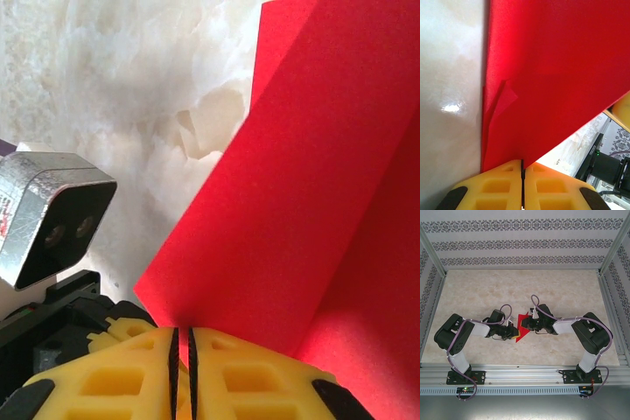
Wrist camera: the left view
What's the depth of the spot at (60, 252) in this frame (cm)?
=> ~12.1 centimetres
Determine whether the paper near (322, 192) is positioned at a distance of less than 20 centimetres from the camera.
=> yep
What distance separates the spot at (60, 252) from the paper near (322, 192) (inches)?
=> ~3.6 inches
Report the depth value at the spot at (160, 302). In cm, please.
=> ~9.5 centimetres
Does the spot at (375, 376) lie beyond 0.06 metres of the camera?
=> yep
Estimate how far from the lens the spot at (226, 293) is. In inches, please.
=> ~3.6 inches
